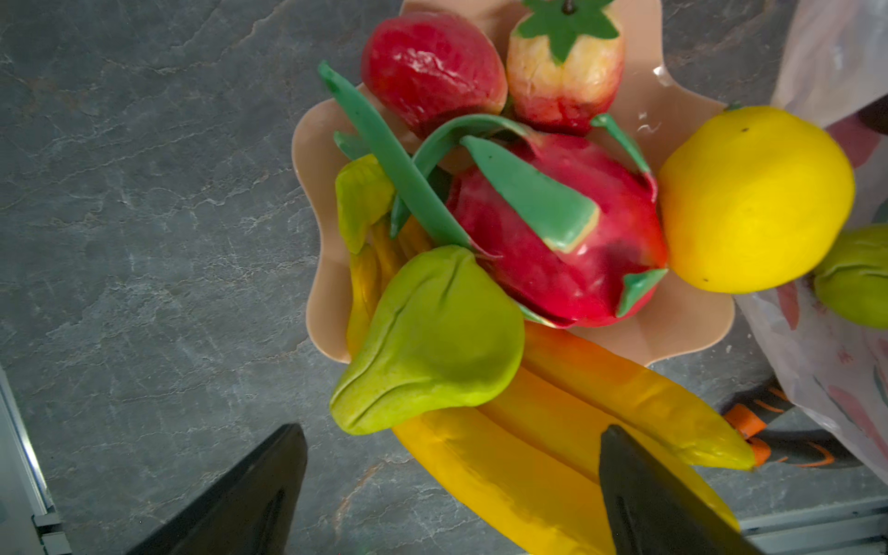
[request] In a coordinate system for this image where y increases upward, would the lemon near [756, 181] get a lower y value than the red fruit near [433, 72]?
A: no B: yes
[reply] B
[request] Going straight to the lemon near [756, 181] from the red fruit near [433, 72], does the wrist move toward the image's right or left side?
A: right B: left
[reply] A
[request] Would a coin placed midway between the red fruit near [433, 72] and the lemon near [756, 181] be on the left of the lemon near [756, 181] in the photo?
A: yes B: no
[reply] A
